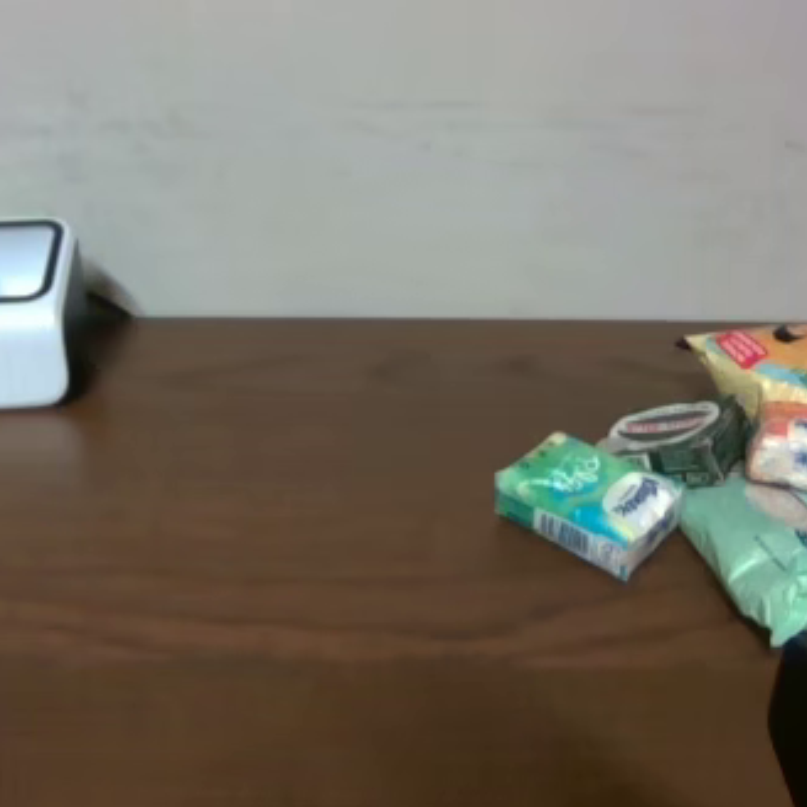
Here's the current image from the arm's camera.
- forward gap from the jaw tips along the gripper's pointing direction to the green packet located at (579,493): 25.9 cm.
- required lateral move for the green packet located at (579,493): Right.
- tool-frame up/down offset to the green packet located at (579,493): 10.7 cm down.
